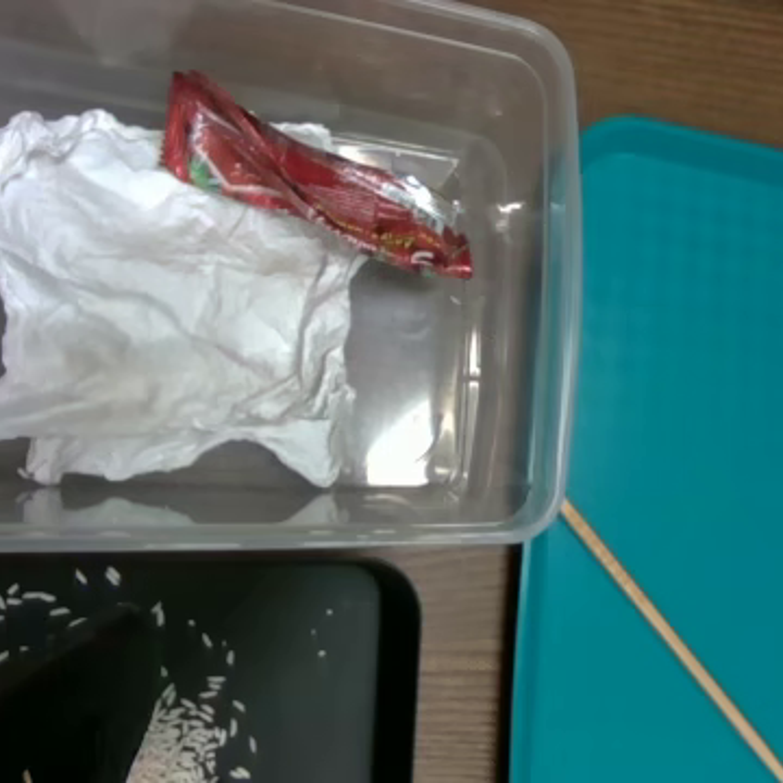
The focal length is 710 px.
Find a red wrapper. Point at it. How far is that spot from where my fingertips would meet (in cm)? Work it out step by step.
Where the fingertips would meet: pixel (491, 644), depth ≈ 9.5 cm
Red wrapper: pixel (227, 153), depth ≈ 28.2 cm
Ahead = object depth − fingertip depth = 28.2 − 9.5 = 18.7 cm
Right of the fingertips ≈ -10.8 cm
Down from the fingertips ≈ -13.0 cm
Total distance = √(ahead² + right² + down²) = √(18.7² + (-10.8)² + (-13.0)²) = 25.2 cm
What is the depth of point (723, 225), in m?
0.393
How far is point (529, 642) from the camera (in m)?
0.339
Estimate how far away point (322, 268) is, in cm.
29.4
